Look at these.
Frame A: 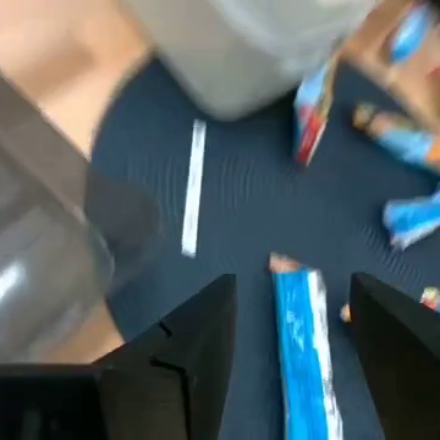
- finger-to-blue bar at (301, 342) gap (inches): 5.9
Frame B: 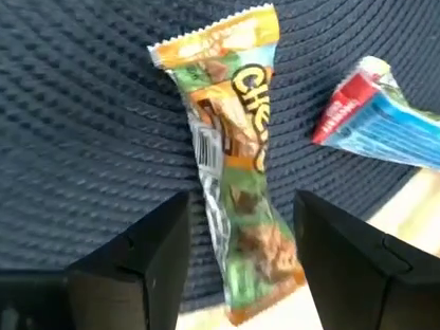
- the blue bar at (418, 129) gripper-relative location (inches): 3.0 right / 0.5 up / 1.7 forward
